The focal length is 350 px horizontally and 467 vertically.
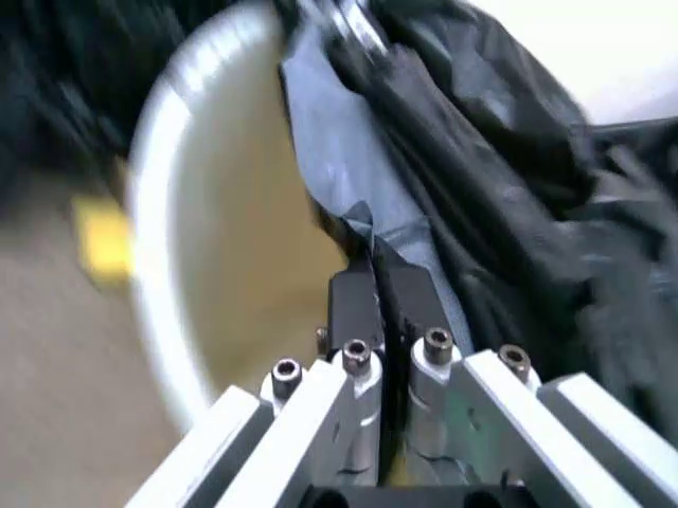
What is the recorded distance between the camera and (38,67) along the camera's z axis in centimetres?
52.7

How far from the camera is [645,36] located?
36.9cm

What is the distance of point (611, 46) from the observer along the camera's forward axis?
38.7 centimetres

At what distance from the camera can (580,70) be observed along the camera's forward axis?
1.332ft

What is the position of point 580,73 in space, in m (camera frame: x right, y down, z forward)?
(0.292, -0.163, 0.406)

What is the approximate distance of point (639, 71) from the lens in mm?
371

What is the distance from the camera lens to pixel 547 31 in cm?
42.9

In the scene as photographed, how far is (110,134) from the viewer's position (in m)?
0.59

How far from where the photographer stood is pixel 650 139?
1.125 ft

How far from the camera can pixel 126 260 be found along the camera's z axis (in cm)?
51.5

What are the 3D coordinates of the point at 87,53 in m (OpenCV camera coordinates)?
(-0.406, -0.249, 0.558)

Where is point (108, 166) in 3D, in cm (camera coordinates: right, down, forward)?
(-38.3, -11.3, 57.7)
